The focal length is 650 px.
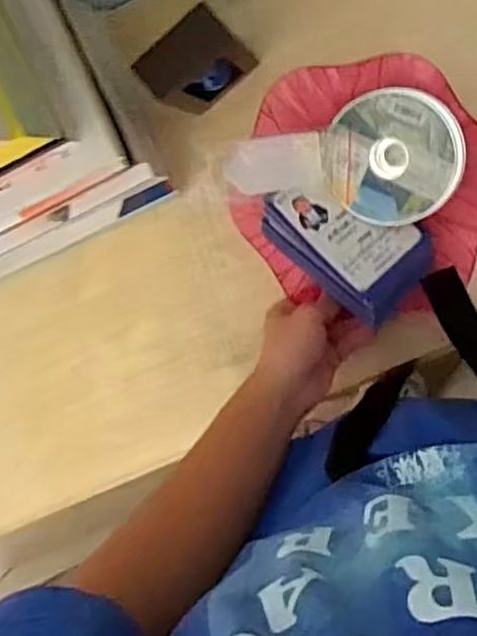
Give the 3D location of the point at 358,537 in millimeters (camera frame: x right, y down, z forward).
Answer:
(62, 105, 357)

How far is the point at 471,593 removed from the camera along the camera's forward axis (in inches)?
11.55

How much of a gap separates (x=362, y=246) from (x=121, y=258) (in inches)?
9.76

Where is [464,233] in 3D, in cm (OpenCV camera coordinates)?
(19.8, -7.5, 55.3)

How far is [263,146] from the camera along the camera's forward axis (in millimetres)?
560

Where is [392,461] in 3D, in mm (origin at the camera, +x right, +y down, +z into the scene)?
(92, 80, 406)

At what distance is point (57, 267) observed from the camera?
66.8cm

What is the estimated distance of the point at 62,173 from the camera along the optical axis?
535 mm

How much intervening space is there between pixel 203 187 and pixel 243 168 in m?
0.039

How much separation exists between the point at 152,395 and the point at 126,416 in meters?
0.037

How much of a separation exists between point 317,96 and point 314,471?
307 mm

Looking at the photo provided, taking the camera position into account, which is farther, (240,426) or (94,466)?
(94,466)

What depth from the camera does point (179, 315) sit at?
67.7cm

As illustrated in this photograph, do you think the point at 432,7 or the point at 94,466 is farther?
the point at 94,466

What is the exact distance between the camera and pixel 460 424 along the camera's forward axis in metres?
0.457

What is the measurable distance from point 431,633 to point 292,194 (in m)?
0.372

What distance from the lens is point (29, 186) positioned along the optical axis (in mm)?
549

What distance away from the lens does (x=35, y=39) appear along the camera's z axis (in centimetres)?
48.3

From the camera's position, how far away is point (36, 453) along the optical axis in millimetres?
761

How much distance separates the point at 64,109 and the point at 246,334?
11.10 inches
